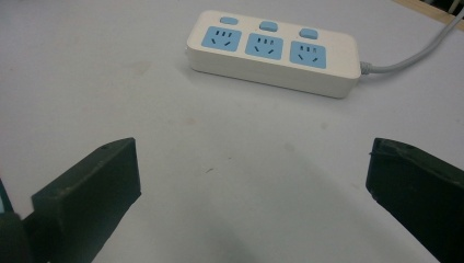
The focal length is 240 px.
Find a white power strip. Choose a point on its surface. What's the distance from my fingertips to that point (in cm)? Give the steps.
Where the fingertips would meet: pixel (250, 145), depth ≈ 11.2 cm
White power strip: pixel (289, 56), depth ≈ 22.1 cm
Forward = object depth − fingertip depth = 22.1 − 11.2 = 10.9 cm
Right of the fingertips ≈ 4.5 cm
Down from the fingertips ≈ -7.6 cm
Straight-line distance = √(forward² + right² + down²) = √(10.9² + 4.5² + (-7.6)²) = 14.0 cm
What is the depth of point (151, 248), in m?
0.152
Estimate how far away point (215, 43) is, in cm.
22.5
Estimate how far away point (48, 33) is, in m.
0.263
